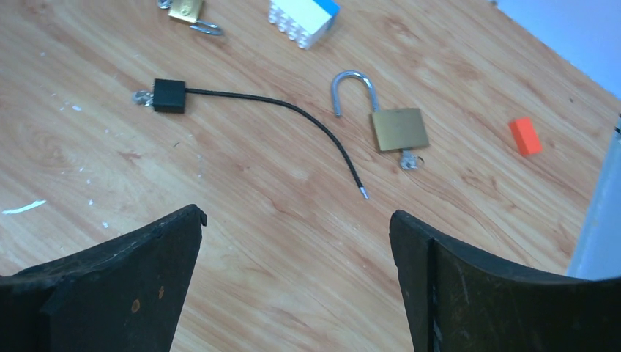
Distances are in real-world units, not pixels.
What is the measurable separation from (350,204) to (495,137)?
235 mm

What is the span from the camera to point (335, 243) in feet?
1.136

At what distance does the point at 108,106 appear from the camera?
328 mm

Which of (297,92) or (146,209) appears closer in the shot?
(146,209)

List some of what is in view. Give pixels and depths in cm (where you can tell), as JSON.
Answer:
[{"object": "key", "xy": [410, 160], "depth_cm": 37.9}, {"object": "block", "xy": [169, 95], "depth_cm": 32.5}, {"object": "big padlock", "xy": [400, 130], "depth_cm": 38.0}, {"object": "black cable", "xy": [253, 97]}]

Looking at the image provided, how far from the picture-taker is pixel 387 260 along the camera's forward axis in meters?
0.354

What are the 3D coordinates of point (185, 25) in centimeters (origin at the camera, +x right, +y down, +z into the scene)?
(-14.4, -17.6, 36.9)

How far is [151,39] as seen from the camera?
356 millimetres

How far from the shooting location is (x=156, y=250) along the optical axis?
0.104m

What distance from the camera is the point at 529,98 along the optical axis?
1.501 feet

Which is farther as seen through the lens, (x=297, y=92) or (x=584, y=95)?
(x=584, y=95)

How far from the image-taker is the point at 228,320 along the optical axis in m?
0.305

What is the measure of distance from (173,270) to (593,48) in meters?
0.641

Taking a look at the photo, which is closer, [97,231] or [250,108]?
[97,231]

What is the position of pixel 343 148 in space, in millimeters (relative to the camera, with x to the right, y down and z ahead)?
(42, -30, 370)

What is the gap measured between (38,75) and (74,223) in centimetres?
16.1

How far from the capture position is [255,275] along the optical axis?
0.321m

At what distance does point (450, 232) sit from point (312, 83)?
0.247 meters
